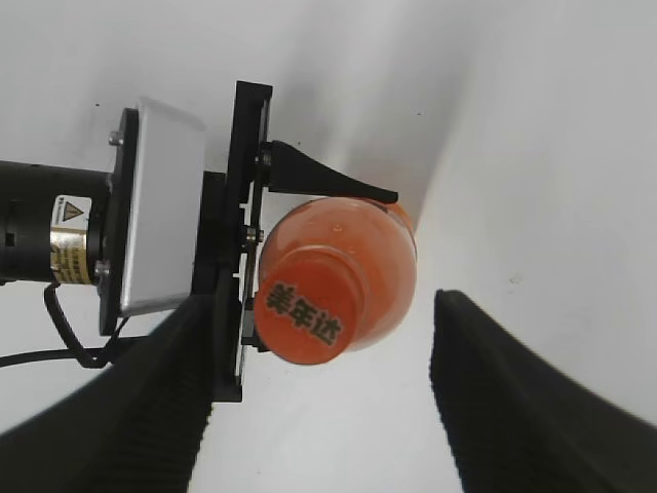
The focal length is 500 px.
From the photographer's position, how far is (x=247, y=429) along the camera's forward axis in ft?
1.330

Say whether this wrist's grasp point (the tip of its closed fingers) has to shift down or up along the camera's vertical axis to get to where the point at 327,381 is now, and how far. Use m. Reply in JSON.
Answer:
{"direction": "down", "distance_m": 0.094}

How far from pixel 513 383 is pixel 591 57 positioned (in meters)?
0.343

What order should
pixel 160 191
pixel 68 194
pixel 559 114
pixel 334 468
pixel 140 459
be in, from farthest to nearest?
pixel 334 468
pixel 559 114
pixel 68 194
pixel 160 191
pixel 140 459

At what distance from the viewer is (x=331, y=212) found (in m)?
0.190

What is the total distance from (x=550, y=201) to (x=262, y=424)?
10.95 inches

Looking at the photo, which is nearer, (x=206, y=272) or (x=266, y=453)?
(x=206, y=272)

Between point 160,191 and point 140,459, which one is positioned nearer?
point 140,459

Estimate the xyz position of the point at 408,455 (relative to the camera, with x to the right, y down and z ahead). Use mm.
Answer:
(59, 175, 389)

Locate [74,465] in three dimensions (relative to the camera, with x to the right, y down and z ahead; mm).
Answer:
(-30, 28, 60)

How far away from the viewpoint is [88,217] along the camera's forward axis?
0.235m

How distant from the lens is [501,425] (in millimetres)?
81

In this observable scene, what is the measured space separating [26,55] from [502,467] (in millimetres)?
463

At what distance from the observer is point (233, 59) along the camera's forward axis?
0.387m

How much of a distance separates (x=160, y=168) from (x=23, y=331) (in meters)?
0.328

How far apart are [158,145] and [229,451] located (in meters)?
0.311

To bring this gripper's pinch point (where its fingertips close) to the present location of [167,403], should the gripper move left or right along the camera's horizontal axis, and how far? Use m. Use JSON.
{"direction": "left", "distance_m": 0.027}

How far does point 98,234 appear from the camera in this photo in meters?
0.234

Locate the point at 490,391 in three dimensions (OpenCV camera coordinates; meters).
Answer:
(0.027, 0.028, 0.085)

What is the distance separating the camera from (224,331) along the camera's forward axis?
25.8 centimetres

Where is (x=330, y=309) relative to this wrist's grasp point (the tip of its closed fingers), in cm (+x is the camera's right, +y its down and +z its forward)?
(0.1, -0.2, 2.0)

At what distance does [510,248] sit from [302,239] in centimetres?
23.9

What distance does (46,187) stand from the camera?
0.772 feet

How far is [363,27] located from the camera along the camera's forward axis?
0.372 metres

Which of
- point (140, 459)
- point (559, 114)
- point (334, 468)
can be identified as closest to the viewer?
point (140, 459)

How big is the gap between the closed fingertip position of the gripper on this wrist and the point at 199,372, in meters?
0.031

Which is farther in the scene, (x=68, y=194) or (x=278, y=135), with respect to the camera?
(x=278, y=135)
